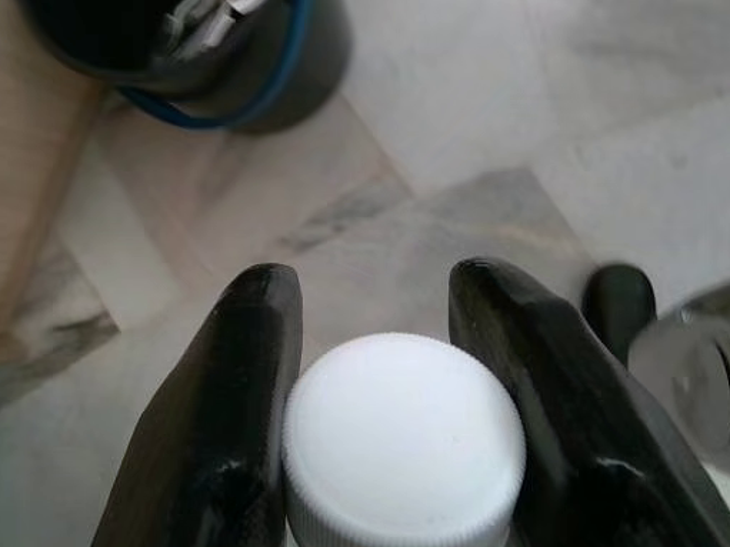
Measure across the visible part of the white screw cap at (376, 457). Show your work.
Physical span: about 2.6 cm
Edge pixels: (285, 457), (525, 457)
Span in the image = 525 - 285 = 240 px
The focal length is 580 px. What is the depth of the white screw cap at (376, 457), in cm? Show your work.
Depth = focal length * physical span / span in the image = 580 * 2.6 / 240 = 6.3 cm
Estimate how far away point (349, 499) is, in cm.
6.0
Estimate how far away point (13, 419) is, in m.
0.845
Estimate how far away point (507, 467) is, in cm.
6.2
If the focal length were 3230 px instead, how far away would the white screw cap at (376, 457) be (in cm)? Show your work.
Depth = focal length * physical span / span in the image = 3230 * 2.6 / 240 = 35.0 cm
